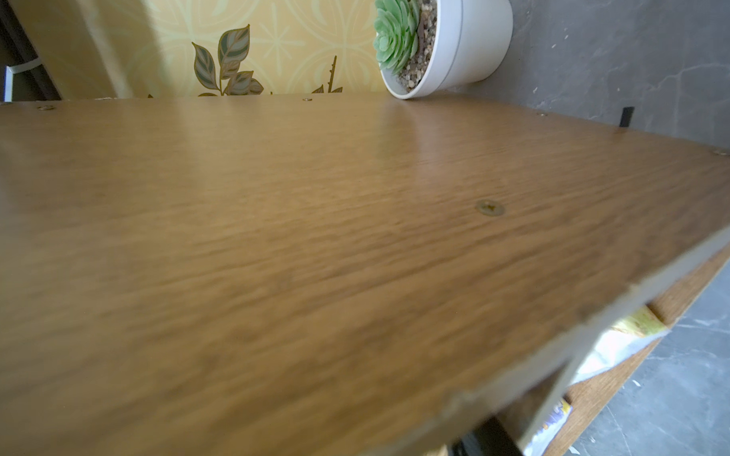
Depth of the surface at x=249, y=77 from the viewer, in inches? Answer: Around 13.5 in.
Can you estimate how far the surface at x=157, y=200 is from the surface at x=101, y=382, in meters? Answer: 0.053 m
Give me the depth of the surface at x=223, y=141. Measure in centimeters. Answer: Depth: 13.0 cm.
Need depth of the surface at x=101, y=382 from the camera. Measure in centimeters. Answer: Roughly 3.8 cm from the viewpoint.
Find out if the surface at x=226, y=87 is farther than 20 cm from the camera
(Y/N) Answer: Y
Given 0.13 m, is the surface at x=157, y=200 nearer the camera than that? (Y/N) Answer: Y
